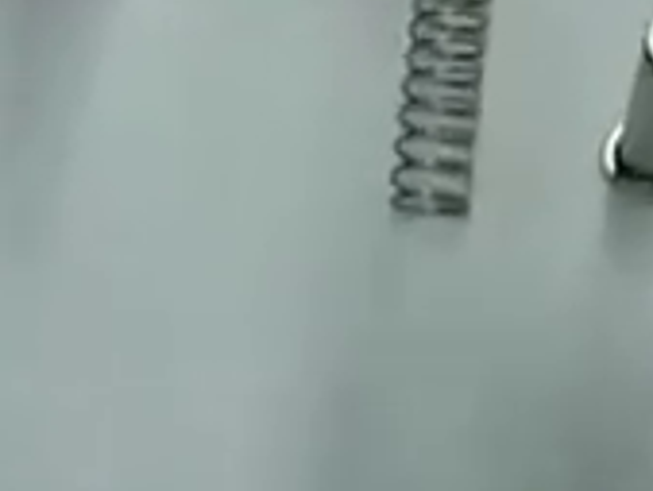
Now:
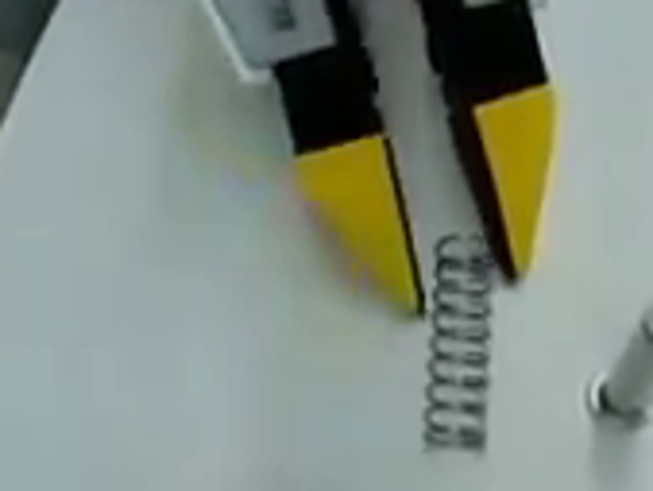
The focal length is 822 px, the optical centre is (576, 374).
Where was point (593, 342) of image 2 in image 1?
[610, 88]
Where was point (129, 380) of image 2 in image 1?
[67, 159]
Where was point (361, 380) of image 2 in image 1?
[322, 139]
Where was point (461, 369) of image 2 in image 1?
[440, 118]
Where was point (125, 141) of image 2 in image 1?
out of view
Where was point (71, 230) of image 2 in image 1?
[16, 2]
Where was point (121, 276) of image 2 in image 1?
[64, 44]
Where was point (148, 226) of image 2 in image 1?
out of view
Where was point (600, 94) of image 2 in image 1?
out of view
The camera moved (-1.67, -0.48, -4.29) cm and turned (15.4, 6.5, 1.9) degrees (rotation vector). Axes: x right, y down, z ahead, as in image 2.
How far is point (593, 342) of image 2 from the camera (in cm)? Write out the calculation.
Same point in image 1: (610, 88)
Lens distortion: too large to triangulate
Estimated depth ≈ 21.0 cm
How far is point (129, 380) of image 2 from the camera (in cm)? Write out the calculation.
Same point in image 1: (67, 159)
Lens distortion: too large to triangulate
Estimated depth ≈ 19.0 cm
